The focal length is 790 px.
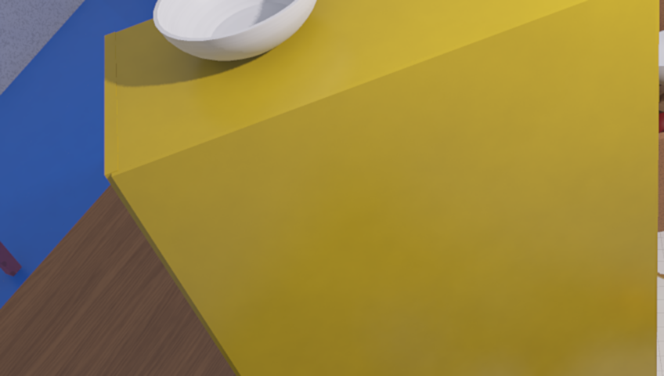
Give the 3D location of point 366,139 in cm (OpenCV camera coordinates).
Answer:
(2.3, -3.2, 52.4)

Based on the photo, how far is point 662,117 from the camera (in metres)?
1.178

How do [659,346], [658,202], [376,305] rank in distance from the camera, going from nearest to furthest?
[376,305]
[659,346]
[658,202]

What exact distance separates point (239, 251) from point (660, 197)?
2.183 ft

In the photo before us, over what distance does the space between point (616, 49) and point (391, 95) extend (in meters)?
0.154

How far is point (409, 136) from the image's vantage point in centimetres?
53.1

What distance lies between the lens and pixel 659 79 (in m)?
1.072

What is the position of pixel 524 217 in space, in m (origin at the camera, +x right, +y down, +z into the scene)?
(0.148, 0.023, 0.607)

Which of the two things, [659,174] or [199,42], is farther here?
[659,174]

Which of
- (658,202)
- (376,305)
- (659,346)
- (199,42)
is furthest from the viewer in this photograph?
(658,202)

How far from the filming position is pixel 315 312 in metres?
0.625

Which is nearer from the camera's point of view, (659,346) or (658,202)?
(659,346)

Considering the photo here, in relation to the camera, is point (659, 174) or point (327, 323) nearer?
point (327, 323)

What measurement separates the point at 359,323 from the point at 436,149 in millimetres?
178

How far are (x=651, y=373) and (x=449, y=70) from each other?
1.523 feet

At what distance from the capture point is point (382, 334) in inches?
26.06

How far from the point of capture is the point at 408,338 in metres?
0.673

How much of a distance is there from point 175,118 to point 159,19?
77mm

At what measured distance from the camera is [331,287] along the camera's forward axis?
24.04 inches

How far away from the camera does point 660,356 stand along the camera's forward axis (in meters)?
0.935

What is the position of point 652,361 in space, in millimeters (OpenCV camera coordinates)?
(318, 172, 783)

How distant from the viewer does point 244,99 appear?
0.519 metres

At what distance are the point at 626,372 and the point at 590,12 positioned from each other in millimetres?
432
